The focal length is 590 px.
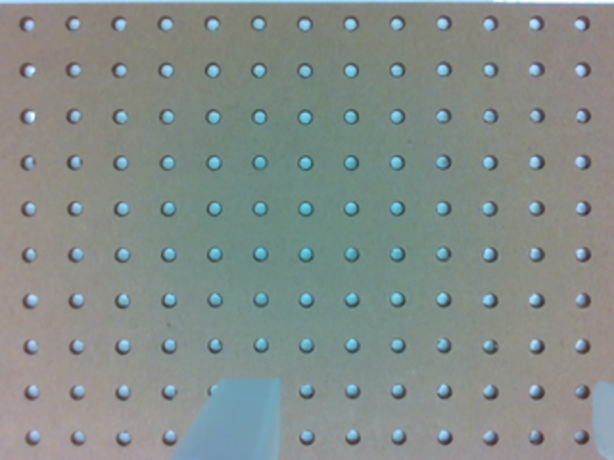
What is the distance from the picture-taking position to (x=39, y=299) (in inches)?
12.81

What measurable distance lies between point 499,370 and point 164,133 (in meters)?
0.226

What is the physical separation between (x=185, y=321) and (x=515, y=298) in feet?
0.598

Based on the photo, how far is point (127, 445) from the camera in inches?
12.89

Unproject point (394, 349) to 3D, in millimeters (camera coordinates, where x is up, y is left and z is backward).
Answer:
(-67, -48, -326)

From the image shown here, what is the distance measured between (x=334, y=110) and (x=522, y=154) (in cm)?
10.6

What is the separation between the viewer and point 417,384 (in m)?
0.326

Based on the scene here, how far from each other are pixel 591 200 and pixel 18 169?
31.4 cm

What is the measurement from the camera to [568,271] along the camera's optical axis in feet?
1.067

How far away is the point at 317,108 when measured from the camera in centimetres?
32.3

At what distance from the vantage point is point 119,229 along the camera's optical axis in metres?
0.324

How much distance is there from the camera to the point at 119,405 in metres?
0.327

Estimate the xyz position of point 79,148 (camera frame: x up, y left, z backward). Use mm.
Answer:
(44, 125, -323)

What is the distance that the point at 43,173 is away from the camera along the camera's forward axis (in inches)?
12.75

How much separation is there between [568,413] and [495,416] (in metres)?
0.040

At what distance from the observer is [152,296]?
1.067ft

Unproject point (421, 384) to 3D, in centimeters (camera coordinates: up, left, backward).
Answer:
(-8.6, -6.2, -32.6)

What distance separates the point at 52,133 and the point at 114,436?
0.170 meters
